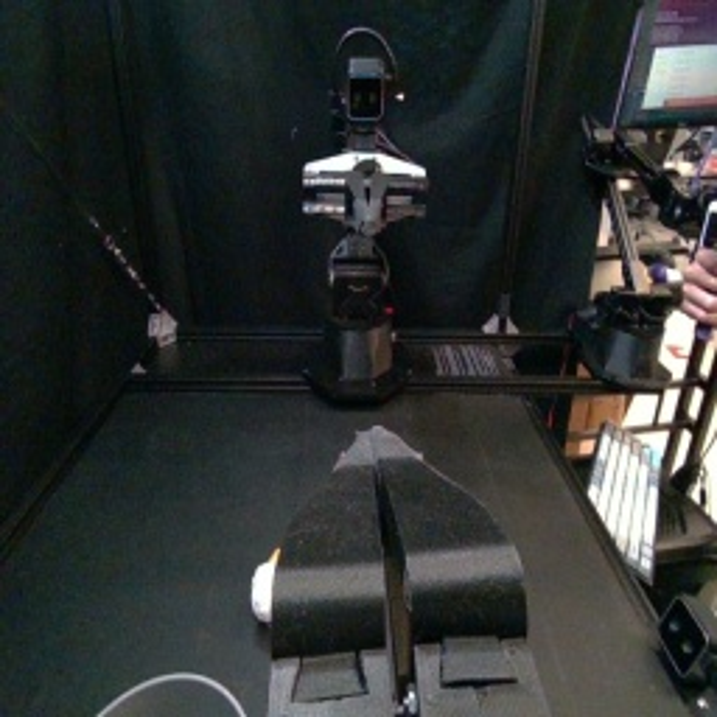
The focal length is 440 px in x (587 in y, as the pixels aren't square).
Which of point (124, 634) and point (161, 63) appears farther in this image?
point (161, 63)

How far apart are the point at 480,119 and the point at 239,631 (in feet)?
2.98

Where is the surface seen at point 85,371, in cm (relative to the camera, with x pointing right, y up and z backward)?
(-53.3, -1.8, -84.9)

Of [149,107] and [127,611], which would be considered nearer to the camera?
[127,611]

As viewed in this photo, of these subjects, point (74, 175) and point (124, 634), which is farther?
point (74, 175)

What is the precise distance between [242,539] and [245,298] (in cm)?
61.3

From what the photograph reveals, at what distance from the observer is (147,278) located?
1059mm

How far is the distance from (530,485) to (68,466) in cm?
76.1

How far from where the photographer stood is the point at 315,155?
1.02 metres

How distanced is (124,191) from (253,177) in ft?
0.94

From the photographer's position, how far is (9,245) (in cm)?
66.6

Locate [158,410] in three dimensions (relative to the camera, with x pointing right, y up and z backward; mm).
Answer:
(-401, -78, -873)

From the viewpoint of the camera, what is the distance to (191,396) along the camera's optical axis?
0.91 m

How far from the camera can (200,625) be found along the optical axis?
51.3 centimetres

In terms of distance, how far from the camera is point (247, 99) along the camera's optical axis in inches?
38.71

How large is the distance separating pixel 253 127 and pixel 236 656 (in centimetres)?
83.4

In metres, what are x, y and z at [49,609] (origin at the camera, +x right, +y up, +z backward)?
(-0.383, -0.232, -0.536)

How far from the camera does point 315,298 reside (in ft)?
3.68

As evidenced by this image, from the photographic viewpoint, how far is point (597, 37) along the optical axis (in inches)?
37.59

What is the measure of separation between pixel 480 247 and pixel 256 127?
1.880 ft

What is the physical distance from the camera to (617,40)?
0.95 meters
